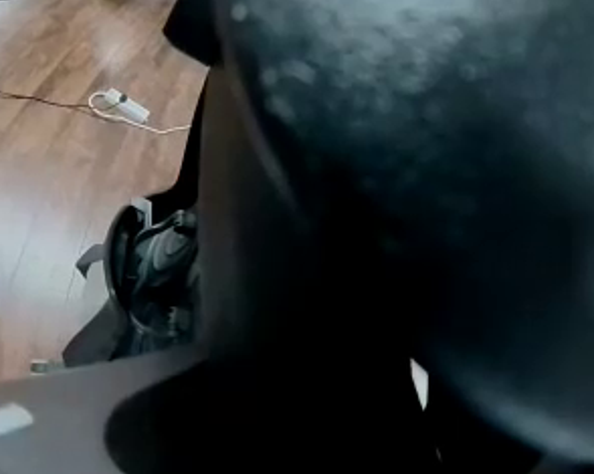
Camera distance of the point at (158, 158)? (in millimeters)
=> Roughly 1258 millimeters.
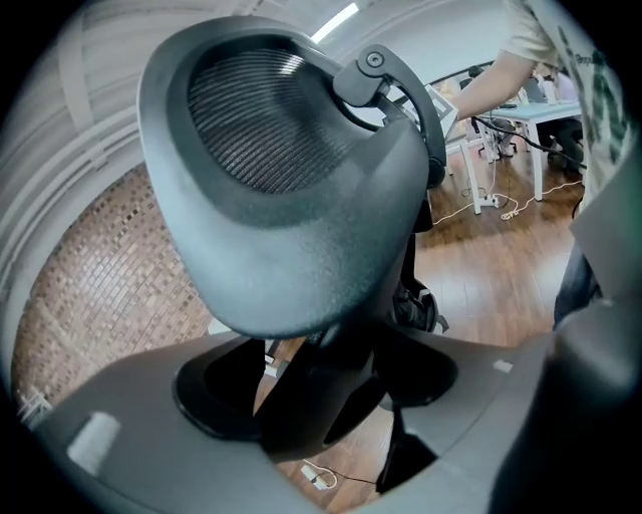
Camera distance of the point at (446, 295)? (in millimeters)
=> Roughly 846 millimeters.
